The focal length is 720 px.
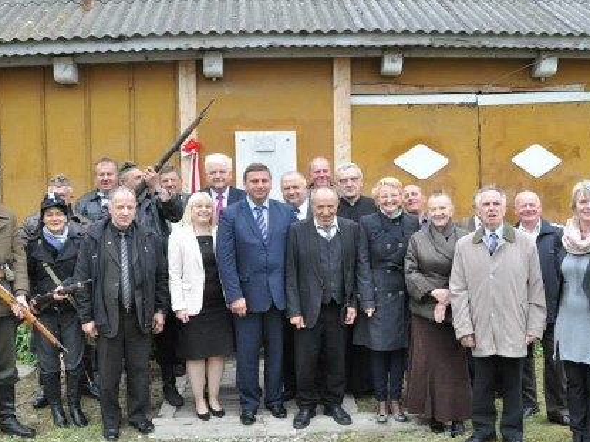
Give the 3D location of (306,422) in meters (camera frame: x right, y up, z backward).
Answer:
(0.08, -1.48, -5.20)

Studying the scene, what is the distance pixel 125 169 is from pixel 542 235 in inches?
135

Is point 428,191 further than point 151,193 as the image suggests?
Yes

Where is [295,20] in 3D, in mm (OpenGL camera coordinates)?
(5, 1969, -7149)

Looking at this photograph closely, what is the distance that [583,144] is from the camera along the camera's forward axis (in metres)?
7.61

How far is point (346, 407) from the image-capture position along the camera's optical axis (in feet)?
18.3

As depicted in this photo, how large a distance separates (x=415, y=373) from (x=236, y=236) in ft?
5.30

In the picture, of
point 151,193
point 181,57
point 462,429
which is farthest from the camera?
point 181,57

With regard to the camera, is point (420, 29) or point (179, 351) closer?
point (179, 351)

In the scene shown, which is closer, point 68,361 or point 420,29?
point 68,361

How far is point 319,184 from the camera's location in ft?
19.3

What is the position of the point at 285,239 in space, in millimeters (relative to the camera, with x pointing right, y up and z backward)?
(-71, -136, -5277)

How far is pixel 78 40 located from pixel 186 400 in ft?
11.7

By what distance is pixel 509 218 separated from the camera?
7476mm

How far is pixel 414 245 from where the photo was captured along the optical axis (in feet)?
16.2

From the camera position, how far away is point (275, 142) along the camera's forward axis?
739 cm

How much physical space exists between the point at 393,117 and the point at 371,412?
3264 mm

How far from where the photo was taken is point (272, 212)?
531 centimetres

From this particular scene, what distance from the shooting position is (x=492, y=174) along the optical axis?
7557mm

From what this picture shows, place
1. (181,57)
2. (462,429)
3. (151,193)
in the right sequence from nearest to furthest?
(462,429)
(151,193)
(181,57)

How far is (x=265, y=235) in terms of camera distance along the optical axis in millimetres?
5252

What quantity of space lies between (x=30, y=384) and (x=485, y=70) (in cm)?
544

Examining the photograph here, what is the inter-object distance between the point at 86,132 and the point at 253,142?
172 cm
